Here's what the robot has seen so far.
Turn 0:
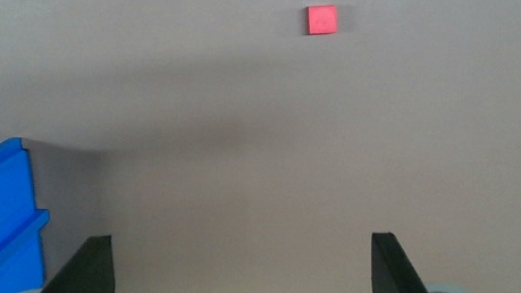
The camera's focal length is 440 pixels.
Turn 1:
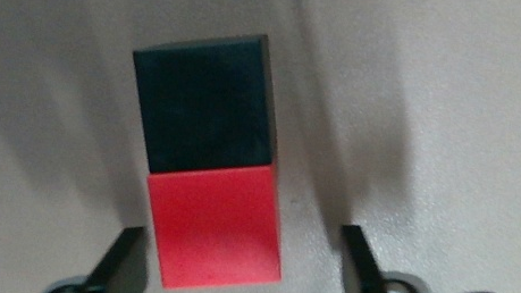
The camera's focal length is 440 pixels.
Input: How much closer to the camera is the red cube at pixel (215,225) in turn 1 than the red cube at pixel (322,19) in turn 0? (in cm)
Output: 45 centimeters
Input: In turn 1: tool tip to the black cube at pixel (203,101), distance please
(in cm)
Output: around 7 centimeters
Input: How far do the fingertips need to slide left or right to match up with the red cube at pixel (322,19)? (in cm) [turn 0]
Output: right 8 centimeters
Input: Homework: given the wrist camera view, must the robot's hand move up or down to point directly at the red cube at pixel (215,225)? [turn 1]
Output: up
